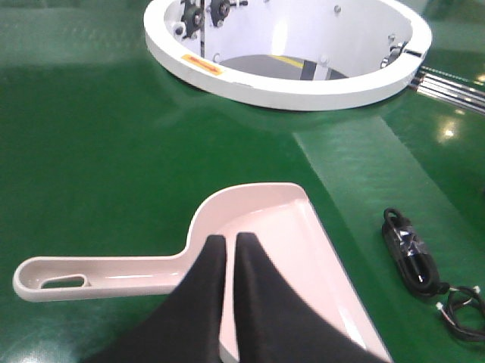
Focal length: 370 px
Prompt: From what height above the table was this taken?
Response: 33.8 cm

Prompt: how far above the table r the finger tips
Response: 23.5 cm

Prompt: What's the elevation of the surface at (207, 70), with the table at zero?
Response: 3.9 cm

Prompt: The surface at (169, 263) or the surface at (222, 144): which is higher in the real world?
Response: the surface at (169, 263)

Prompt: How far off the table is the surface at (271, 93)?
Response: 3.3 cm

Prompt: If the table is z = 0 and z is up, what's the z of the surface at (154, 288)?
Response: 6.6 cm

